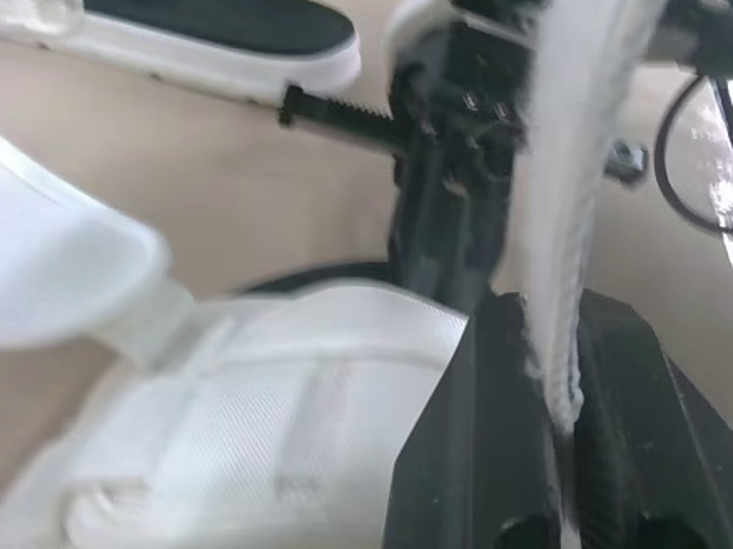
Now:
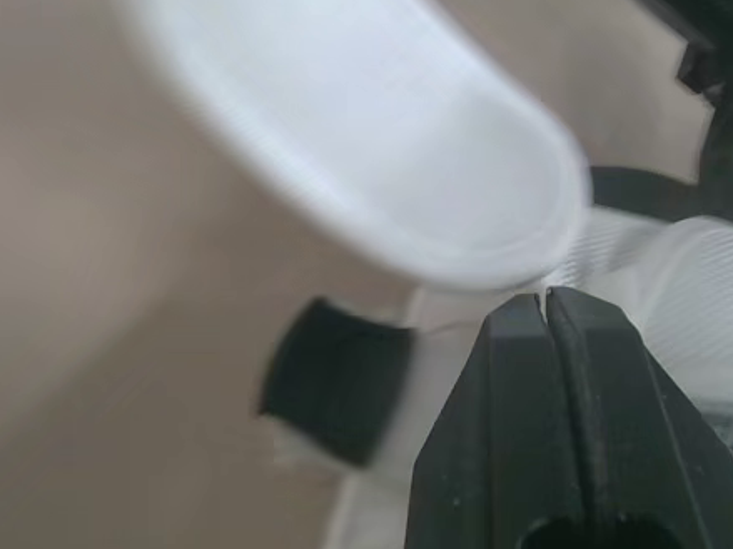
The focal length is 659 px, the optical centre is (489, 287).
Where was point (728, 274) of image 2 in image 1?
[304, 314]
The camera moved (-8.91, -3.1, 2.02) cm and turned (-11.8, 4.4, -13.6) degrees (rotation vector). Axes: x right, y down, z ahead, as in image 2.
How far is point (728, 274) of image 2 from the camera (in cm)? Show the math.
In image 1: (304, 314)
Lens distortion: small
Without the rotation = (304, 314) rotated by (11.8, -4.4, 13.6) degrees = (259, 125)
Shift in x = 259 - 728 = -469 px
Pixels from centre = 259 - 489 = -230 px
Depth = (focal length * move right - pixels from centre * move ahead) / shift = (659 * (-8.91) - (-230) * 2.02) / (-469) = (-5871.69 - (-464.6)) / (-469) = -5407.09 / (-469) = 11.5 cm
